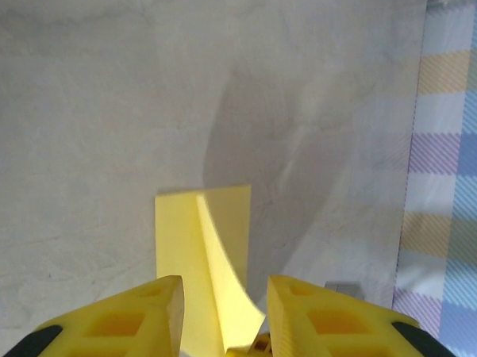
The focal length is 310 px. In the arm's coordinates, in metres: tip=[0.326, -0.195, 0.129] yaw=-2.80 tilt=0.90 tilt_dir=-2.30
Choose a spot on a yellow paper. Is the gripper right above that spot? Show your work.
Yellow paper: at (201, 226)
Where the gripper would land: (72, 230)
Offset right in the picture ≈ 0.094 m
Offset up in the picture ≈ -0.014 m
Picture right, in the arm's axes = (cos(yaw), sin(yaw)) = (cos(-2.80), sin(-2.80)) = (-0.942, -0.335)
Picture up, in the arm's axes = (-sin(yaw), cos(yaw)) = (0.335, -0.942)
Move = offset right × picture right + offset up × picture up = 0.094 × (-0.942, -0.335) + (-0.014) × (0.335, -0.942) = (-0.093, -0.018) m
New position = tip + move = (0.326, -0.195) + (-0.093, -0.018) = (0.233, -0.213) m
Distance to move = √((-0.093)² + (-0.018)²) = 0.095 m
Lined up (within 0.02 m)? 0.095 ≥ 0.02, so no
